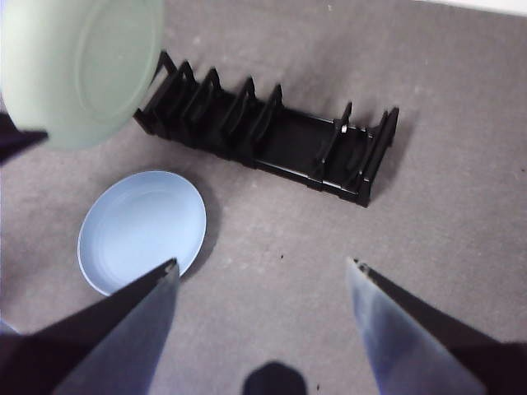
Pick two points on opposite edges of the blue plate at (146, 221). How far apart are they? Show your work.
Real span ≈ 19.5 cm
Edges: (78, 246), (205, 211)
Span in the image = √((205 − 78)² + (246 − 211)²) = 132 px
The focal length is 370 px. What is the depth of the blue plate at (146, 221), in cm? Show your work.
Distance from the camera = focal length × real span ÷ span in the image = 370 × 19.5 ÷ 132 = 54.7 cm
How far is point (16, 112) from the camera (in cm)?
31.3
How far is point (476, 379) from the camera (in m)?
0.07
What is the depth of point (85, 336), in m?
0.08
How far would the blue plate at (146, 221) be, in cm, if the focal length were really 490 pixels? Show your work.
Distance from the camera = focal length × real span ÷ span in the image = 490 × 19.5 ÷ 132 = 72.4 cm
